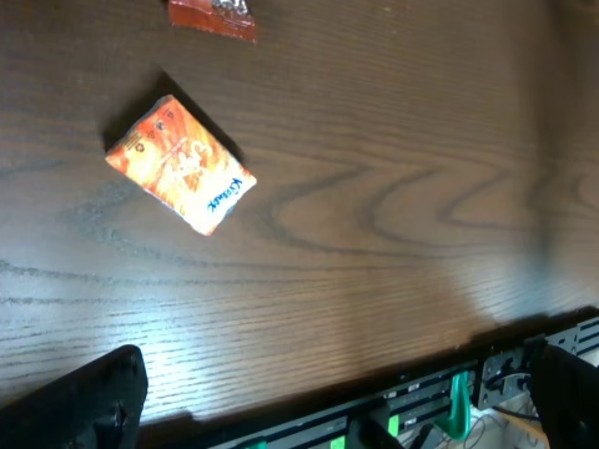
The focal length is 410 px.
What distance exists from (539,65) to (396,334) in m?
0.331

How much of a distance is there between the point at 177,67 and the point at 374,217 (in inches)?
7.71

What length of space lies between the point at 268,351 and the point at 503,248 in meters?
0.297

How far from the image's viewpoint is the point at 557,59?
16.93 inches

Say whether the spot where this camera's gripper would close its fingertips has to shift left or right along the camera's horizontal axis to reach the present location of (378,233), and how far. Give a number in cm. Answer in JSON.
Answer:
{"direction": "right", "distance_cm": 6.4}

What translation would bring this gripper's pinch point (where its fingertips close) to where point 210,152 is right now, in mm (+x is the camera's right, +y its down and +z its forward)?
(-61, -77, 156)

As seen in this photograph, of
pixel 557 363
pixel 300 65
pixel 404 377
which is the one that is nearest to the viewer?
pixel 557 363

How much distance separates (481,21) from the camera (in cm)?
36.9

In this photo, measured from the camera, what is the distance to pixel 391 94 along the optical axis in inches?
13.37

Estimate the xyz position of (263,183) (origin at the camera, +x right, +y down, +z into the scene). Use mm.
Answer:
(-26, -30, 305)

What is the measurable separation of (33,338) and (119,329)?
47 mm

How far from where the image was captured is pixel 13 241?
245 mm

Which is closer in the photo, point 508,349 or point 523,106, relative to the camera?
point 523,106

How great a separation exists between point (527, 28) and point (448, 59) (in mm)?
119

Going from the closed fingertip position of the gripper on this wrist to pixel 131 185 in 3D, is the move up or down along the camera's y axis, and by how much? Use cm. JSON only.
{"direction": "up", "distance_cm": 5.9}

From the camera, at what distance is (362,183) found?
34.5 cm

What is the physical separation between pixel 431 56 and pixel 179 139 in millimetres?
238

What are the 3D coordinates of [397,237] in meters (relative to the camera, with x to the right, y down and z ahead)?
(0.092, 0.012, 0.374)

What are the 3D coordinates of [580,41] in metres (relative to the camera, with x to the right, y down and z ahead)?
(0.331, -0.216, 0.444)

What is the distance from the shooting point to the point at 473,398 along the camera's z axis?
1.470 ft

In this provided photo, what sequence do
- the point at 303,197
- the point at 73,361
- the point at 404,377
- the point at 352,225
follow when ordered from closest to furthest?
the point at 73,361, the point at 303,197, the point at 352,225, the point at 404,377

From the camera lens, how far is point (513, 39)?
0.392 meters

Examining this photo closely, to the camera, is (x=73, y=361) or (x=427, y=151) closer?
(x=73, y=361)

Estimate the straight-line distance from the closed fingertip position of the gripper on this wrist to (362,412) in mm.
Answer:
315

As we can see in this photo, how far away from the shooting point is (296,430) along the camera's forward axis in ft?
1.115

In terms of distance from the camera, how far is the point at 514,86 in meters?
0.407

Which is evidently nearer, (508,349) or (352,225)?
(352,225)
